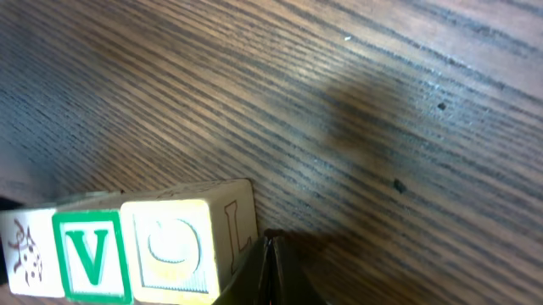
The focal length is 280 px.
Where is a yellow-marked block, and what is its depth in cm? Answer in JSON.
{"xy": [189, 229], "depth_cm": 7.4}
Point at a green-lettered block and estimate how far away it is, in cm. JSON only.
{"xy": [93, 265], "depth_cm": 8.6}
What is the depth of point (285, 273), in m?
0.07
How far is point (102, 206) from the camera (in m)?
0.09
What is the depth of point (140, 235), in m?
0.08
